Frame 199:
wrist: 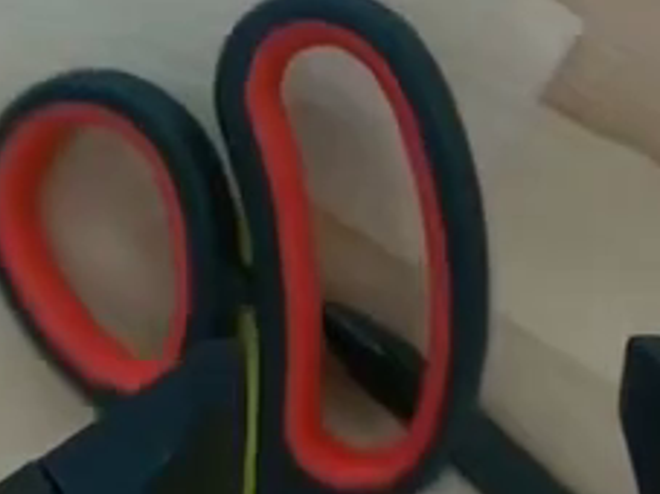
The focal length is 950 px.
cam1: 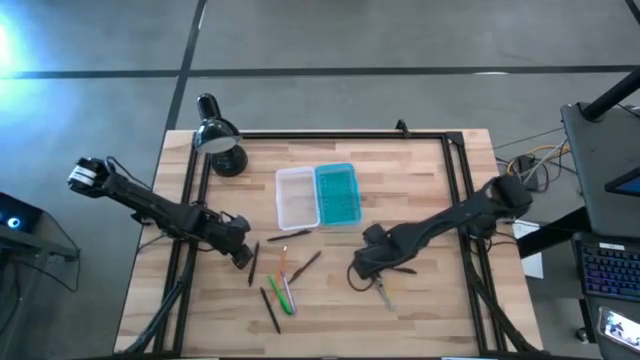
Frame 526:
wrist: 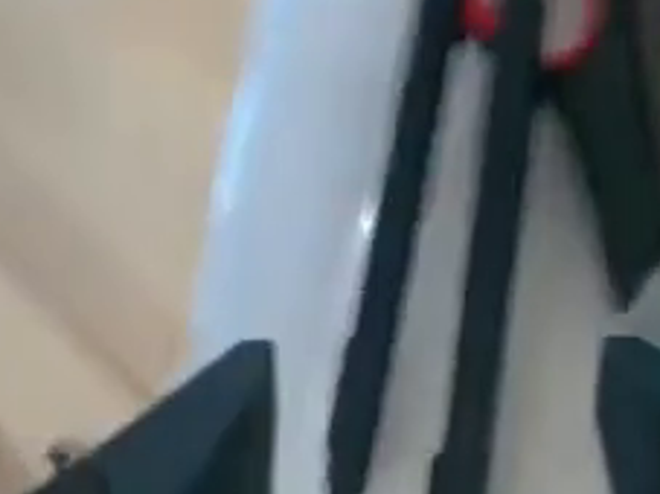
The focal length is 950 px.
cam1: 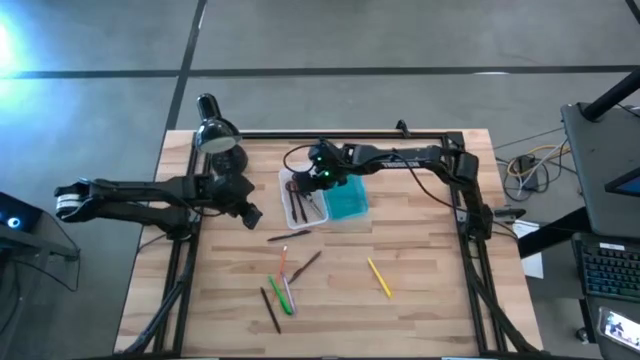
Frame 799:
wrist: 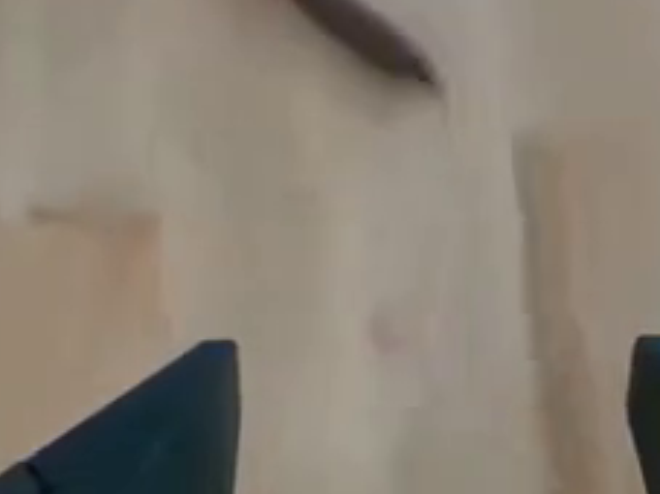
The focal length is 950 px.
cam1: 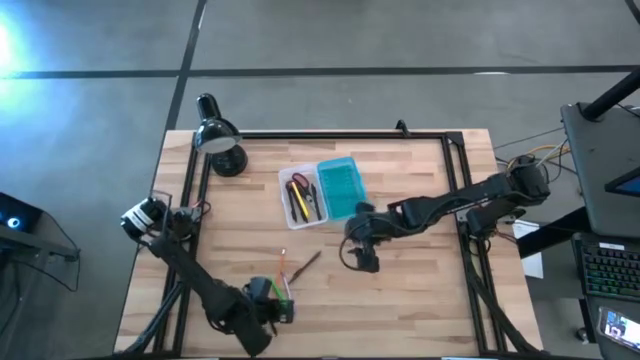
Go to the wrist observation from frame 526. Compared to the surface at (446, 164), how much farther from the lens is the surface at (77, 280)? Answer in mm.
90 mm
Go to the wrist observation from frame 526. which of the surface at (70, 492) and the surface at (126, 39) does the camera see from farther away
the surface at (126, 39)
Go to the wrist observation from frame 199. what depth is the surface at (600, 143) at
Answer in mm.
123 mm
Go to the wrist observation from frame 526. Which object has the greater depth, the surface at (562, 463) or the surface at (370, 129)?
the surface at (370, 129)
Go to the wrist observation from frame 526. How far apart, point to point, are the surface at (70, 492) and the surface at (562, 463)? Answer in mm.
128 mm
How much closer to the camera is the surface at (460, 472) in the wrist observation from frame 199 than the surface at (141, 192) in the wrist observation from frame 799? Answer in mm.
94 mm
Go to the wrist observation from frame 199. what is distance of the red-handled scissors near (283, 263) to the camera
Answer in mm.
123 mm
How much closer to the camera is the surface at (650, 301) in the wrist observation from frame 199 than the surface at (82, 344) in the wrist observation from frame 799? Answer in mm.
92 mm
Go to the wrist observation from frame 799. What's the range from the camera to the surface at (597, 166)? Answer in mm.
217 mm
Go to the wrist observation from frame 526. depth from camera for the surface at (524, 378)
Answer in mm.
181 mm
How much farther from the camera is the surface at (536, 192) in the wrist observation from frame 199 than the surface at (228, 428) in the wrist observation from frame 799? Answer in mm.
30 mm
